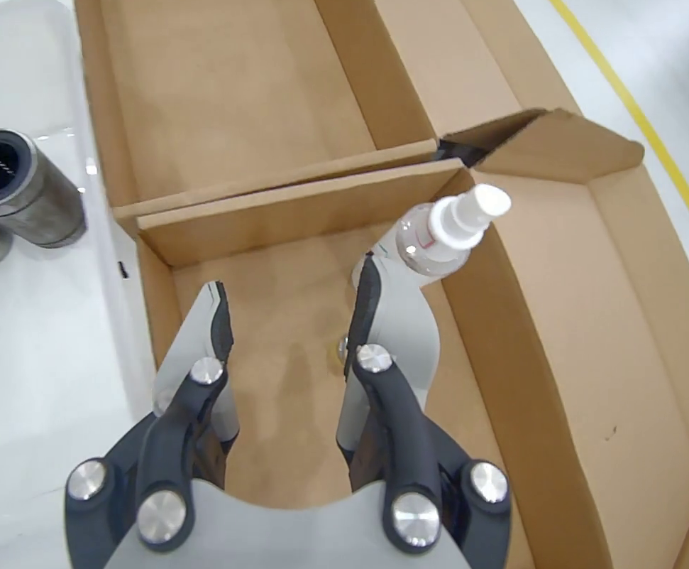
Q: I need the actual distance from the spray bottle at (437, 242) to pixel (305, 431), not the on-screen one. Reply in plain English.
A: The distance of the spray bottle at (437, 242) from pixel (305, 431) is about 15.6 cm.
Q: Do you think pixel (526, 442) or the spray bottle at (437, 242) is closer to the camera? Reply in plain English.
A: Of pixel (526, 442) and the spray bottle at (437, 242), nearest the camera position is the spray bottle at (437, 242).
Q: distance camera pixel (474, 375)
Reply in plain English.
A: The camera is separated from pixel (474, 375) by 27.0 cm.
Q: Estimate, in the real 3D scene, the distance from pixel (474, 375) to pixel (337, 308). Reply in plain English.
A: Taking depth into account, pixel (474, 375) and pixel (337, 308) are 11.8 cm apart.
Q: How much farther from the viewer is pixel (305, 431) than pixel (89, 152)? Reply in plain English.
A: Along the viewing axis, pixel (305, 431) lies beyond pixel (89, 152) by 8.2 cm.
Q: What is the Euclidean distance between pixel (89, 152) and pixel (377, 204)? Reply in plain English.
A: Measured point to point, pixel (89, 152) and pixel (377, 204) are 17.6 cm apart.
